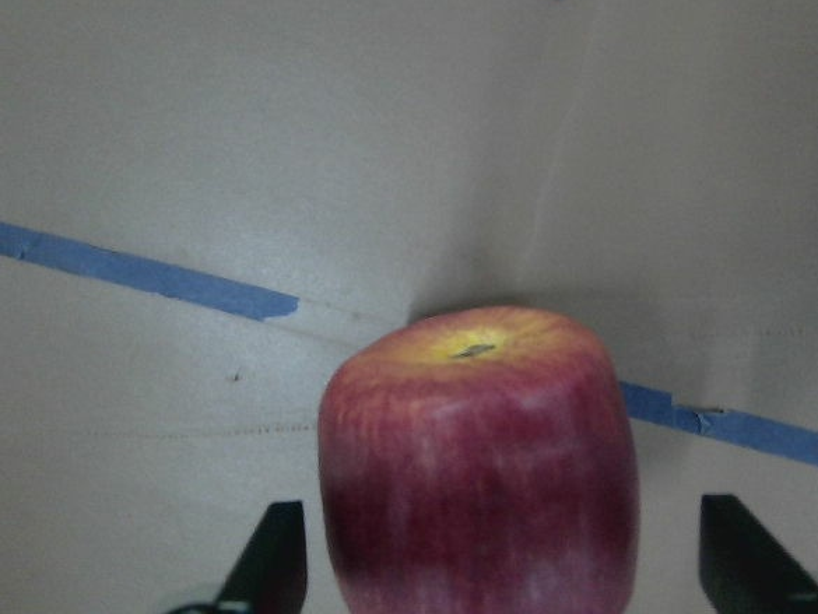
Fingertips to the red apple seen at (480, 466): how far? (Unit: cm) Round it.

approx. 5 centimetres

